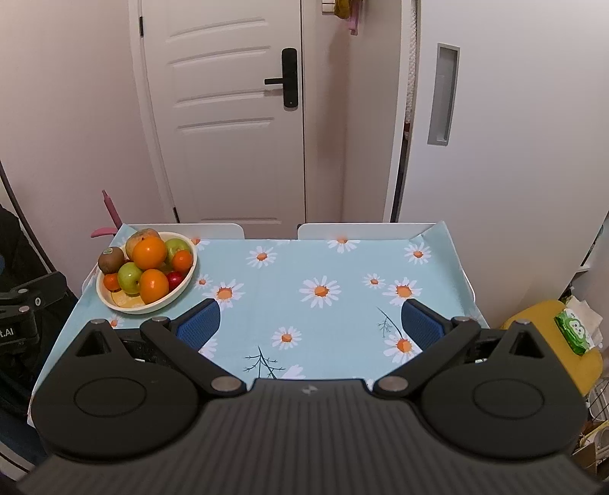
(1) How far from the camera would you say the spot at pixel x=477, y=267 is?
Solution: 69.5 centimeters.
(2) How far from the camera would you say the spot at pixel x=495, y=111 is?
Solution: 44.2 centimeters.
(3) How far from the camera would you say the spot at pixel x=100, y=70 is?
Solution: 79.3 centimeters.
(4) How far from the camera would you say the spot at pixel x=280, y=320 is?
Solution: 39.7 centimeters.
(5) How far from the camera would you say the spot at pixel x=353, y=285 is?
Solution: 45.0 centimeters.
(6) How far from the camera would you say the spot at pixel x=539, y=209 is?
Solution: 57.5 centimeters.
